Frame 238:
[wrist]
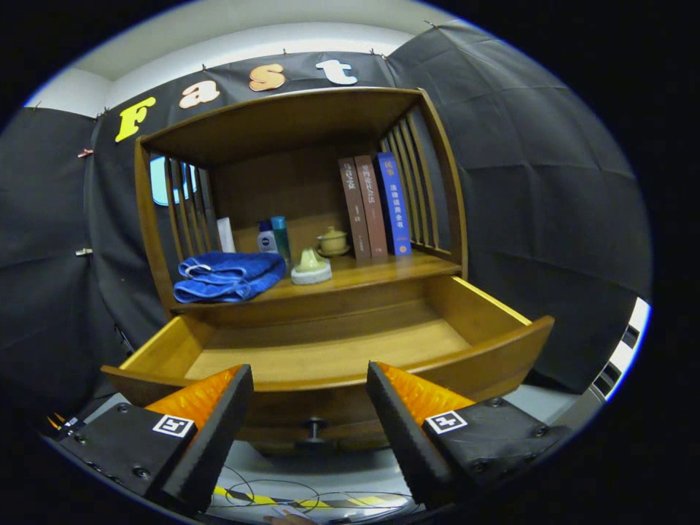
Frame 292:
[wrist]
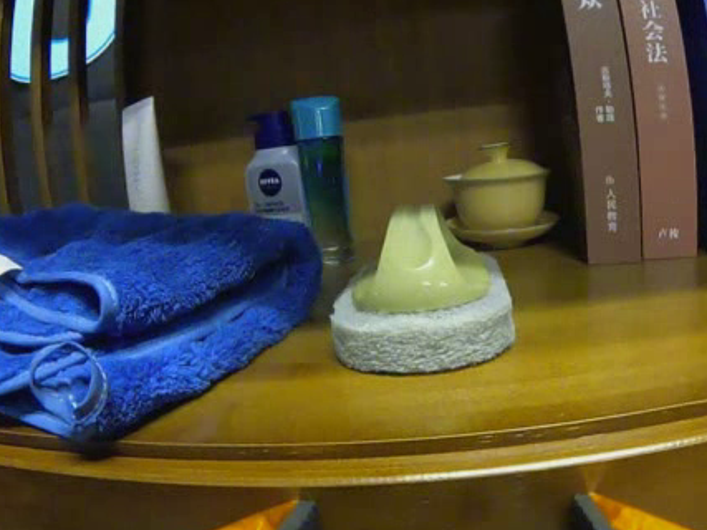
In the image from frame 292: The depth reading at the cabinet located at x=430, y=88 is 44.6 cm.
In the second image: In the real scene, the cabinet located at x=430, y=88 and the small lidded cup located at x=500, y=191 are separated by 14.7 cm, point to point.
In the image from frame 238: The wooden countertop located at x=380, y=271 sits 42.6 cm from the camera.
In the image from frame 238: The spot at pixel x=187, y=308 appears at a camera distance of 33.5 cm.
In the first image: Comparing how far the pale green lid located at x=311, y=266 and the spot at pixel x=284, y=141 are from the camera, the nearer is the pale green lid located at x=311, y=266.
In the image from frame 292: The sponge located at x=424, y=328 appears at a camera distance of 18.5 cm.
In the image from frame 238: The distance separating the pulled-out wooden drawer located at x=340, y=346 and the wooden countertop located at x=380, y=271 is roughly 16.6 cm.
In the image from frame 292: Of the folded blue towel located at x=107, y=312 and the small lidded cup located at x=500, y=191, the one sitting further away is the small lidded cup.
